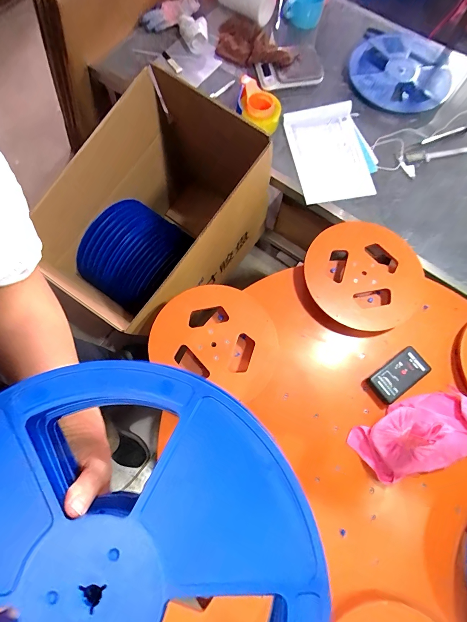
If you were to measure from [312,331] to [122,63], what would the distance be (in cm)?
115.1

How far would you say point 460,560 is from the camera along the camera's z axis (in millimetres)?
597

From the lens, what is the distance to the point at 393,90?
107.4 centimetres

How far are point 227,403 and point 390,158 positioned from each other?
3.191 ft

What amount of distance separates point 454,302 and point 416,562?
0.550 meters

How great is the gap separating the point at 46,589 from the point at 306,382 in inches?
22.44

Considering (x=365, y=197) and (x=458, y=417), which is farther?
(x=365, y=197)

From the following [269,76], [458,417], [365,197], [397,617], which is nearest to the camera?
[397,617]

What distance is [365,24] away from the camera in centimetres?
130.4

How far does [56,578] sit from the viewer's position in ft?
0.705

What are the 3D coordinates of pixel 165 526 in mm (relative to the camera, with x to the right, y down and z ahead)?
(-52, 164, 232)

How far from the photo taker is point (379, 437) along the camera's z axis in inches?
25.10

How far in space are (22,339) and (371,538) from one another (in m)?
0.691

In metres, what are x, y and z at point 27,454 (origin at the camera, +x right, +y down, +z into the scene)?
(-0.162, 0.114, 0.241)

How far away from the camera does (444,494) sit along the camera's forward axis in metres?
0.637

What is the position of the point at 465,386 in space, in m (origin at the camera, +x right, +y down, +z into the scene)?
(0.499, 0.165, 0.701)

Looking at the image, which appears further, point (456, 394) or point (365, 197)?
point (365, 197)

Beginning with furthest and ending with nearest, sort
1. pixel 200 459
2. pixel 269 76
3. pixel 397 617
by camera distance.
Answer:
pixel 269 76 → pixel 397 617 → pixel 200 459

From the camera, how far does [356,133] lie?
1.009 metres

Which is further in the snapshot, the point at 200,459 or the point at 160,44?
the point at 160,44

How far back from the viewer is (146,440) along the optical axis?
3.516 feet

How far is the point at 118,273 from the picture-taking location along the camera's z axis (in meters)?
1.028

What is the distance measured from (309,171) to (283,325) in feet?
1.806
